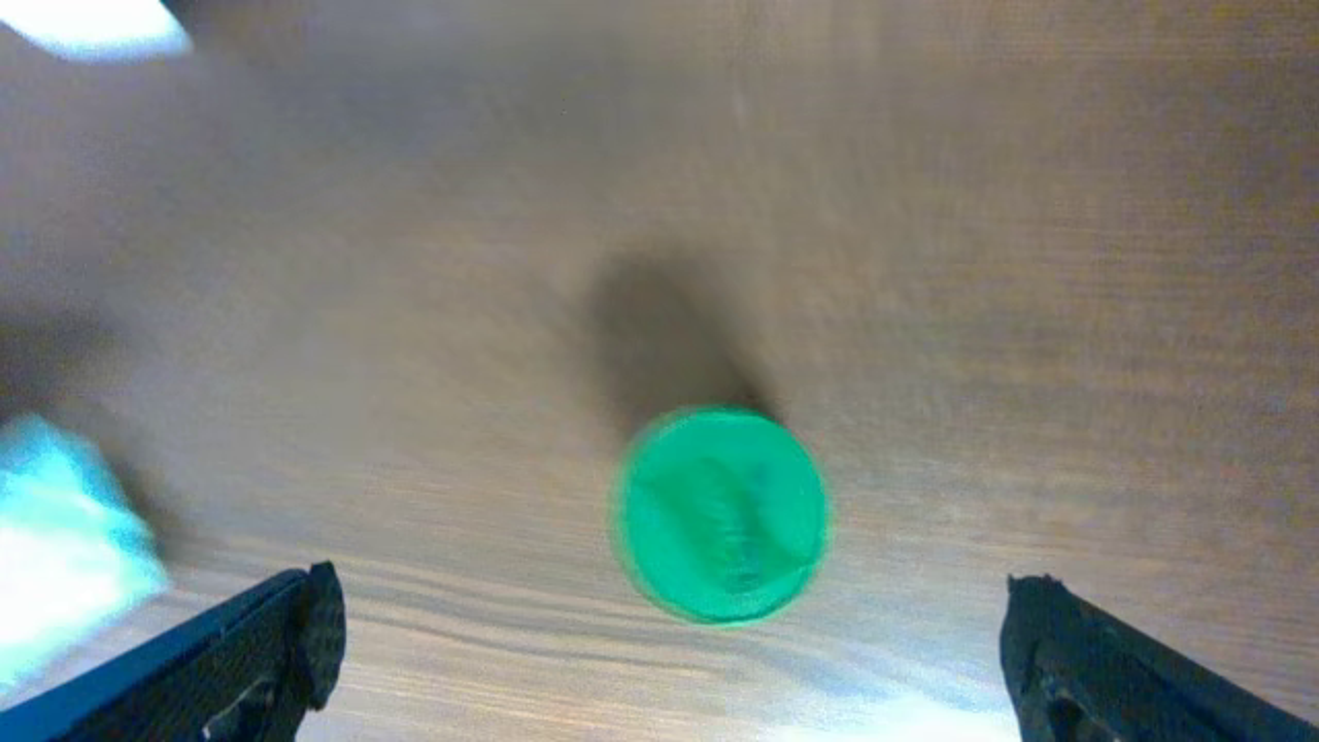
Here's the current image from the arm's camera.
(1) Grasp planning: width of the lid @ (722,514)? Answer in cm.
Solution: 7cm.
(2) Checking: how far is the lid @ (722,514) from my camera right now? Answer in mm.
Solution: 204mm.
